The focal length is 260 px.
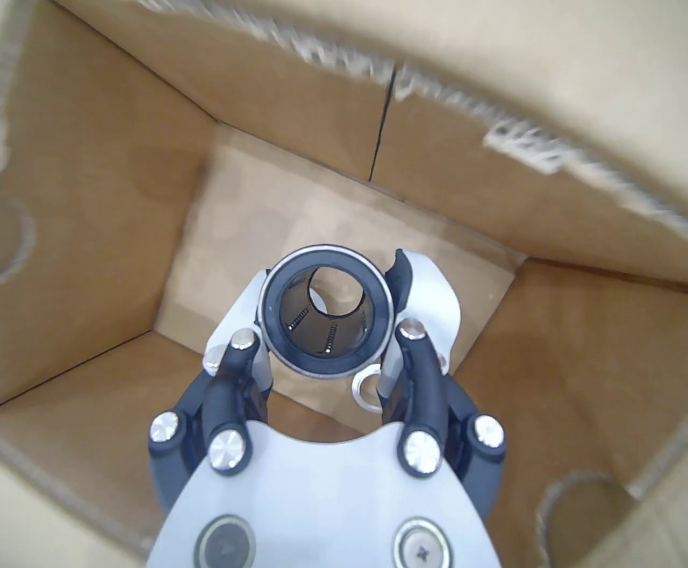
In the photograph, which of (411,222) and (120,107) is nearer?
(120,107)

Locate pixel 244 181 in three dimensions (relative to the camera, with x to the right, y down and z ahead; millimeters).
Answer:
(-81, -81, 222)

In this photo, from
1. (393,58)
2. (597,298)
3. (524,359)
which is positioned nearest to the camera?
(393,58)

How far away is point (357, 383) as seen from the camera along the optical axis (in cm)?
23.3

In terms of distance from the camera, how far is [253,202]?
224mm

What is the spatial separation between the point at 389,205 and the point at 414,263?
0.402 ft

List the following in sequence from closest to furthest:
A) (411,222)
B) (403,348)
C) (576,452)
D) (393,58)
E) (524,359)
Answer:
1. (393,58)
2. (403,348)
3. (576,452)
4. (524,359)
5. (411,222)

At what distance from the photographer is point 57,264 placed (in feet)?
0.46

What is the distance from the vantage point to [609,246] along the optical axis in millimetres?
100

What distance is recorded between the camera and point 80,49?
103 millimetres

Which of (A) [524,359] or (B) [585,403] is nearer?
(B) [585,403]

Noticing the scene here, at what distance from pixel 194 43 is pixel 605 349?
220mm

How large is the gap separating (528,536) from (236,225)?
10.91 inches

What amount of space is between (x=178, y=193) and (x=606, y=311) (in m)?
0.30

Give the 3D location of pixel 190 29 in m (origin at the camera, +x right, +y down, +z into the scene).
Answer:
(-0.047, -0.078, 0.075)

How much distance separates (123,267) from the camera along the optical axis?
190 mm

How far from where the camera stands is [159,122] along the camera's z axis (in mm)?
164

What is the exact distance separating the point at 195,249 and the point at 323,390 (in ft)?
0.60

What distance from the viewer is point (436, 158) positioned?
0.331 ft

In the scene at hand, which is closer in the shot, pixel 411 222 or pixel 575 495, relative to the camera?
pixel 575 495

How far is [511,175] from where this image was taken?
8.5cm

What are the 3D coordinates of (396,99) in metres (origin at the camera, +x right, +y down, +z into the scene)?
(0.017, -0.051, 0.072)

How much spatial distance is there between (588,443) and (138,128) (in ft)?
0.97
